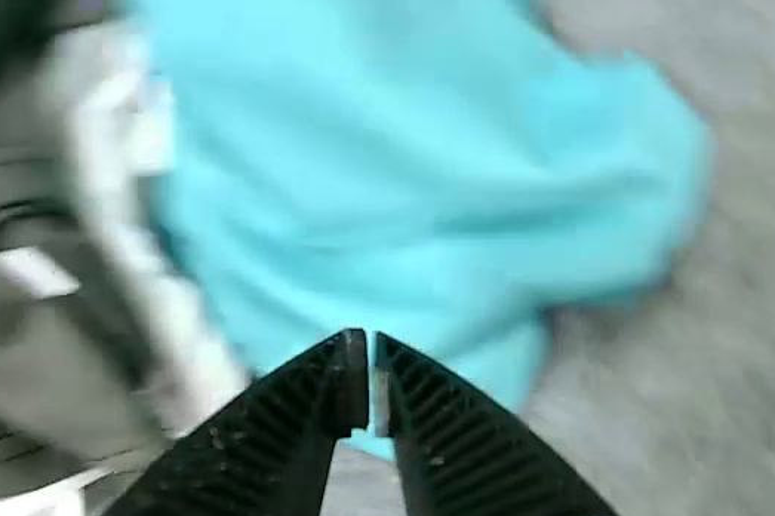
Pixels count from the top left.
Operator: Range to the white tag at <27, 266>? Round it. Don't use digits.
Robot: Seven inches.
